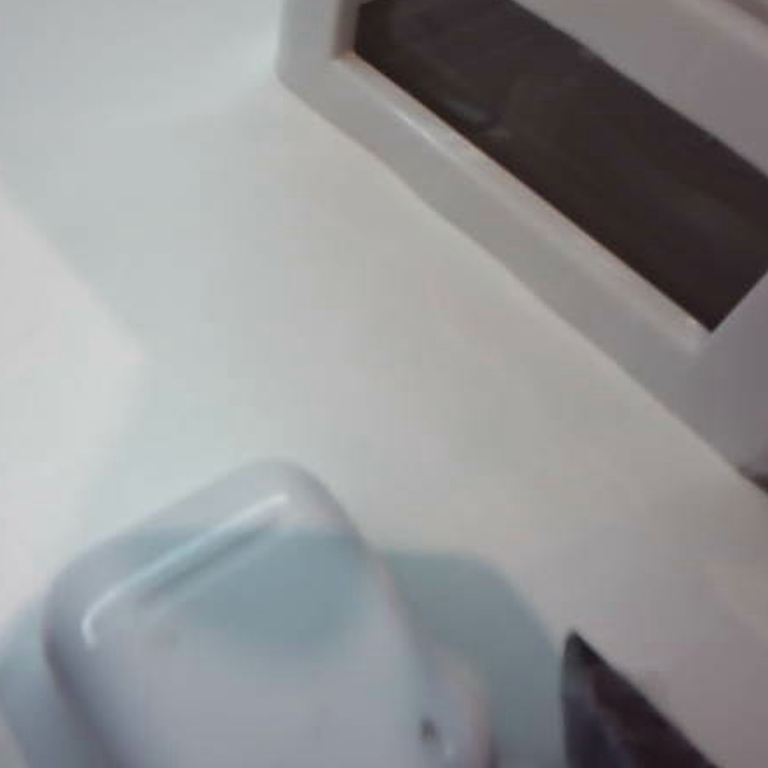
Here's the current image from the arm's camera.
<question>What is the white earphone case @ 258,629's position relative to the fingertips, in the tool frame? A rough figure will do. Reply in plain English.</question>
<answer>It needs 1 mm right, 6 mm up and 1 mm forward.</answer>
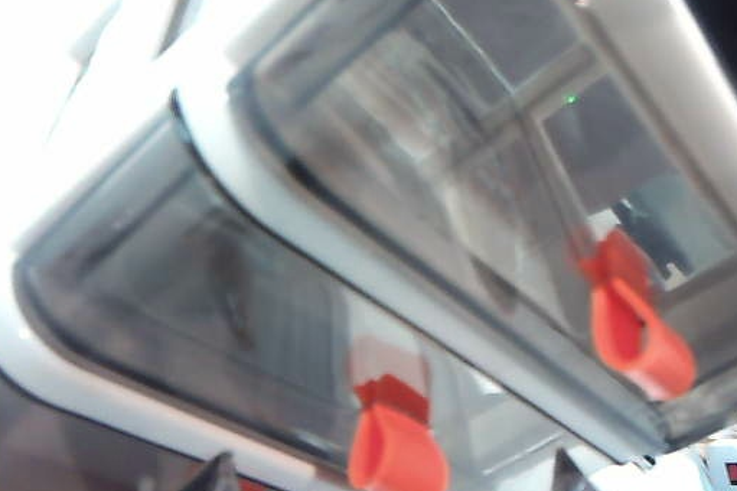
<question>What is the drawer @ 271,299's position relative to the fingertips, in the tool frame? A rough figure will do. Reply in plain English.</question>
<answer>It needs 20 mm left, 17 mm up and 19 mm forward.</answer>
